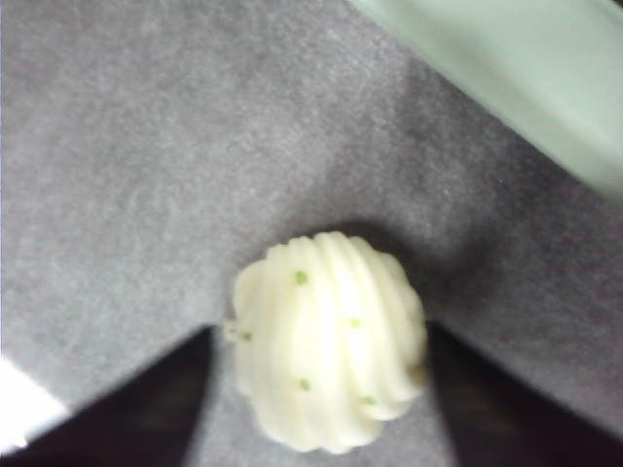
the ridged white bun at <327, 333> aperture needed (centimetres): 4.8
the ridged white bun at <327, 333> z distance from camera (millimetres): 101
